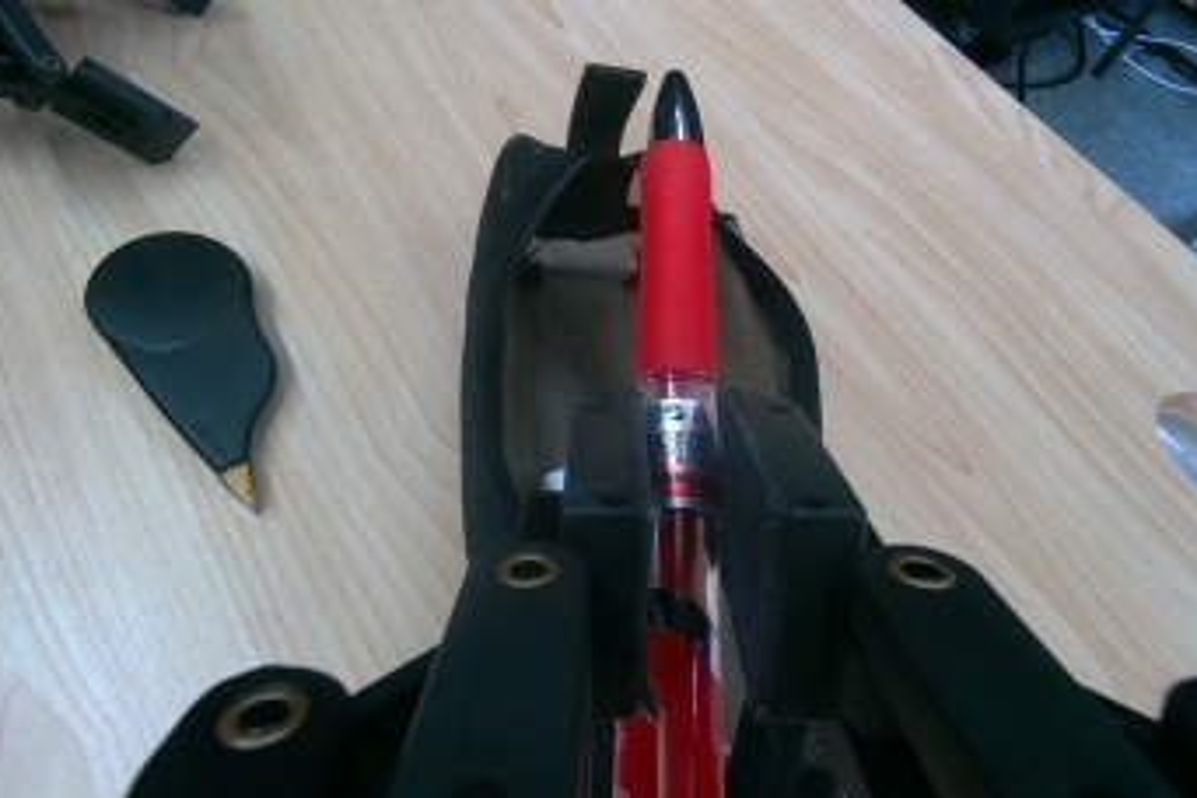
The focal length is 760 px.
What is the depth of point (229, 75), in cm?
31.9
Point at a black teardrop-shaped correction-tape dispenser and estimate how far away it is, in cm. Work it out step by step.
Position in the image: (169, 292)
Endpoints: (155, 403), (257, 324)
Size in the image = sqrt((257 - 155)**2 + (403 - 324)**2) = 129 px
True size ~ 3.8 cm
Depth = focal length * true size / size in the image = 760 * 3.8 / 129 = 22.4 cm
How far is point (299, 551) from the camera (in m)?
0.22
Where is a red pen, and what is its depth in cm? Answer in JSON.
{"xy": [670, 757], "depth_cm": 8.9}
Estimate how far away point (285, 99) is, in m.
0.32
